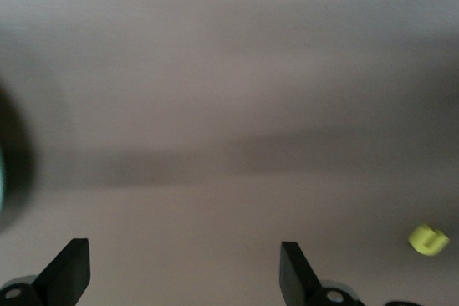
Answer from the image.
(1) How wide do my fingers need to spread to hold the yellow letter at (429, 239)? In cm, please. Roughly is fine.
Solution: approx. 3 centimeters
